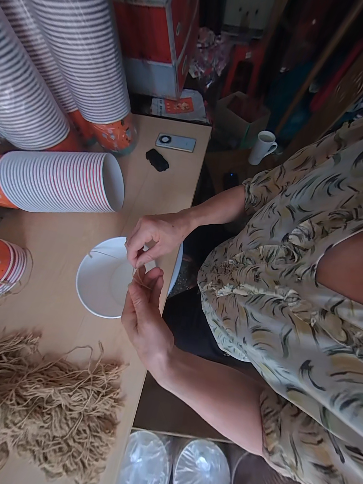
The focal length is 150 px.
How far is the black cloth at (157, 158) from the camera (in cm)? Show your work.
Edge pixels: (148, 150), (165, 170)
Real size parallel to the image plane: about 10.4 cm
Apparent size = sqrt((165 - 148)^2 + (170 - 150)^2) = 26 px
Distance = focal length * real size / apparent size = 150 * 10.4 / 26 = 60.0 cm
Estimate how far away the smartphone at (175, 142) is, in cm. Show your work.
Edge pixels: (156, 139), (195, 145)
Real size parallel to the image plane: about 16.6 cm
Apparent size = sqrt((195 - 156)^2 + (145 - 139)^2) = 39 px
Distance = focal length * real size / apparent size = 150 * 16.6 / 39 = 63.8 cm
